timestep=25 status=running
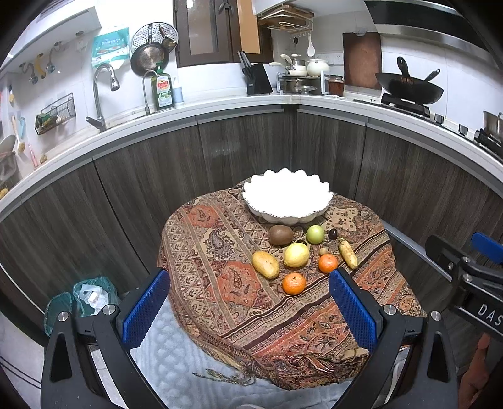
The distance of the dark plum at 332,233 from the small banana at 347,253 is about 0.082 meters.
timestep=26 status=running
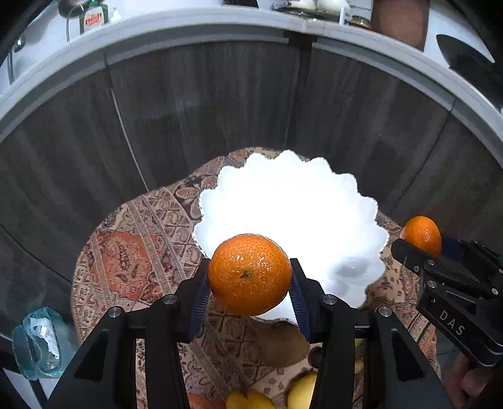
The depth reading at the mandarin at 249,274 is 0.089 meters.
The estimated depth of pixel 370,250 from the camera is 0.250 meters.
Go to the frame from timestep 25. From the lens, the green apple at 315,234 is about 0.471 meters away.
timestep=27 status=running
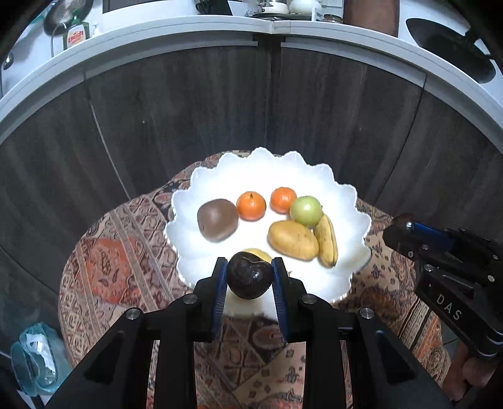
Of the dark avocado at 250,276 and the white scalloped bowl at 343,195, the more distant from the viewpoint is the white scalloped bowl.
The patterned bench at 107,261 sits 0.256 meters from the camera.
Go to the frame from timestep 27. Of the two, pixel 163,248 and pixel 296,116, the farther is pixel 296,116.
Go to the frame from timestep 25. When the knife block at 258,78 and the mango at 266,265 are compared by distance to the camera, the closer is the mango.
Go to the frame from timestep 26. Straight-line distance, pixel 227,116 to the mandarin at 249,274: 0.414 meters.
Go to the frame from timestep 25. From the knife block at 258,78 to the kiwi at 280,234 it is 1.104 meters.
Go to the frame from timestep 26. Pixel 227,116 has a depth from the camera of 0.411 meters.
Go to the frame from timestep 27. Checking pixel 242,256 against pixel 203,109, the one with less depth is pixel 242,256.
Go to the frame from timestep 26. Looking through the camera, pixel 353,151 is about 0.408 meters away.
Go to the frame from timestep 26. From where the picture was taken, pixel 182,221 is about 0.322 meters away.
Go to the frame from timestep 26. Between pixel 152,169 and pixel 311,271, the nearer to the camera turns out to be pixel 311,271.
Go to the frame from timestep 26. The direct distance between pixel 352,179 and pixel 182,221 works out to 0.308 meters.
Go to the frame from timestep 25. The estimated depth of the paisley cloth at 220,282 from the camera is 0.408 meters.
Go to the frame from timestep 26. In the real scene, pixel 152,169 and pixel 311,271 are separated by 0.377 meters, point to point.
